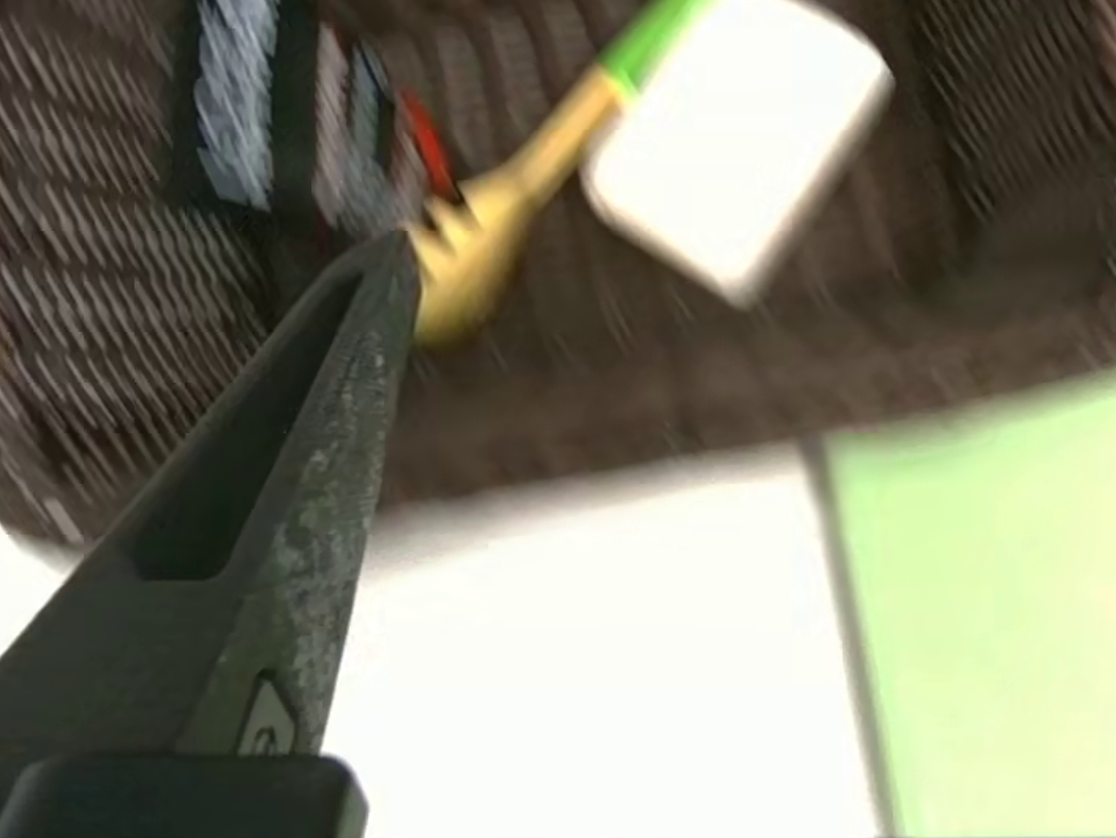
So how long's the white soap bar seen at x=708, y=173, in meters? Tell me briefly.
The estimated length of the white soap bar seen at x=708, y=173 is 0.088m.
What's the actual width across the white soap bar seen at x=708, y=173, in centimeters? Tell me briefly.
The width across the white soap bar seen at x=708, y=173 works out to 6.2cm.
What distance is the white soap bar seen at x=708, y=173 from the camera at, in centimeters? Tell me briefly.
The white soap bar seen at x=708, y=173 lies at roughly 29.5cm from the camera.
